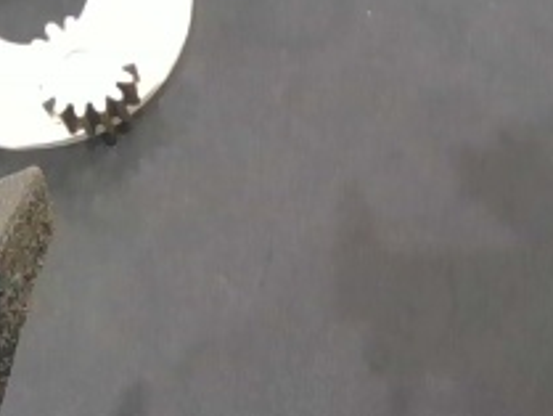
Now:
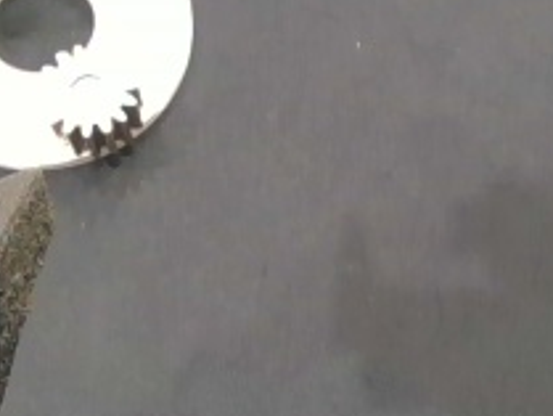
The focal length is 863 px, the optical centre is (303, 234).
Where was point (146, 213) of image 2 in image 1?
[145, 194]
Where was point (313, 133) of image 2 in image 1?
[320, 109]
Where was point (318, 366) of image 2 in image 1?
[325, 356]
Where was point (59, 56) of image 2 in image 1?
[49, 29]
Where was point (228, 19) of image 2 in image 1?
out of view
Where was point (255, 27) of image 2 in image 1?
out of view
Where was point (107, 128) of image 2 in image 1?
[102, 107]
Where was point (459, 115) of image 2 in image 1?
[475, 89]
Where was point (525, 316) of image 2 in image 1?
[542, 304]
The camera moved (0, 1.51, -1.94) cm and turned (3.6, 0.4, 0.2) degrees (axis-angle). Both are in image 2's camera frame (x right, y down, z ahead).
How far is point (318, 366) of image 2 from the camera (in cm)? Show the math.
In image 1: (325, 356)
Lens distortion: small
With the camera's turn undone = (325, 356) rotated by (-3.6, -0.4, -0.2) degrees = (320, 412)
Parallax in y = 412 - 366 = 46 px
Pixels from centre = 412 - 234 = 178 px
Depth = (focal length × move down - pixels from centre × move ahead) / parallax = (863 × 1.51 - 178 × (-1.94)) / 46 = (1303.13 - (-345.32)) / 46 = 1648.45 / 46 = 35.8 cm
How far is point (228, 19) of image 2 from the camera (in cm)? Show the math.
In image 1: out of view, so can't triangulate
Estimated depth ≈ 40.8 cm
